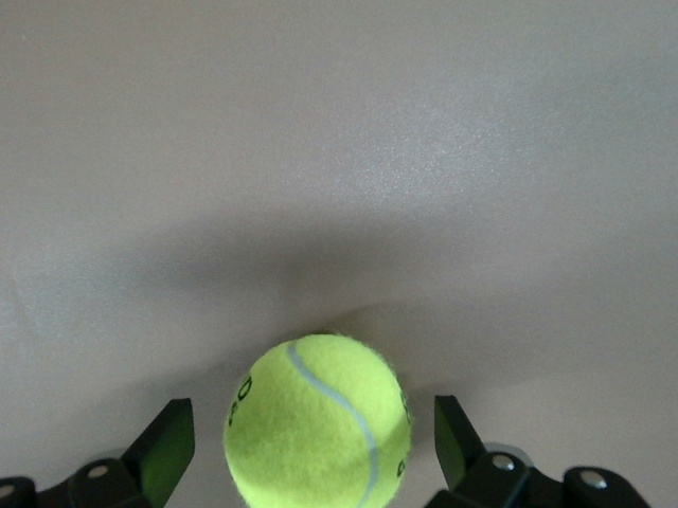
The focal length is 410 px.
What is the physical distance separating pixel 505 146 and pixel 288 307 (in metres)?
0.115

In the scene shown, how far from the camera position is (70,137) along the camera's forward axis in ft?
0.581

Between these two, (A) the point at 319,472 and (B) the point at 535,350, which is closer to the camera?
(A) the point at 319,472

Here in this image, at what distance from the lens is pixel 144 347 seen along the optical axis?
18.5 cm

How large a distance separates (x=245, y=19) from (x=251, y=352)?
0.143 metres

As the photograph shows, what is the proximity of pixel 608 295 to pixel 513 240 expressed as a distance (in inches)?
1.87

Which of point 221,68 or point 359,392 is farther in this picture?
point 221,68

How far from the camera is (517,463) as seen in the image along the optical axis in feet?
0.337

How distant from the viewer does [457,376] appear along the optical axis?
180 mm

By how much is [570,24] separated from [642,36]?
0.029m

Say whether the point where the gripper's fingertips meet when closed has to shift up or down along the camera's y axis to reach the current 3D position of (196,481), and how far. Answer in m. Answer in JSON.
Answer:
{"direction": "down", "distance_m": 0.046}

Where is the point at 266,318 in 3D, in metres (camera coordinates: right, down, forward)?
(-0.033, 0.028, 0.181)

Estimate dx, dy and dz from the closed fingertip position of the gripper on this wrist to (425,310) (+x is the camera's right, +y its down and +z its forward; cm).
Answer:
(4.7, -3.6, 1.4)

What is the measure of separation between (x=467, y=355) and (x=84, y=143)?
0.191m

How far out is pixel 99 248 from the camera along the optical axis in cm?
18.1

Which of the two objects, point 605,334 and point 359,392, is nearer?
point 359,392

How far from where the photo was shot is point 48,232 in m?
0.182

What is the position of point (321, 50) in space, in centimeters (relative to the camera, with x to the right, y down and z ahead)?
(-0.8, -8.5, 16.9)

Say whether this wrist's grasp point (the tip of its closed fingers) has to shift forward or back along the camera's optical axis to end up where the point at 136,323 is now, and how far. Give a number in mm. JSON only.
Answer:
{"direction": "forward", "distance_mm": 20}

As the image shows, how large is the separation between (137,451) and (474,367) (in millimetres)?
133

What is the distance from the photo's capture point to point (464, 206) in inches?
6.81

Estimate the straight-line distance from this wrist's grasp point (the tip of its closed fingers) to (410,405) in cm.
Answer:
4.6

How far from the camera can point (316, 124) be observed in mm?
172

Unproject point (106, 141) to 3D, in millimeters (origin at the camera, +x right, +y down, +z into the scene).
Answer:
(-102, -50, 177)

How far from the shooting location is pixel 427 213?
0.174 metres
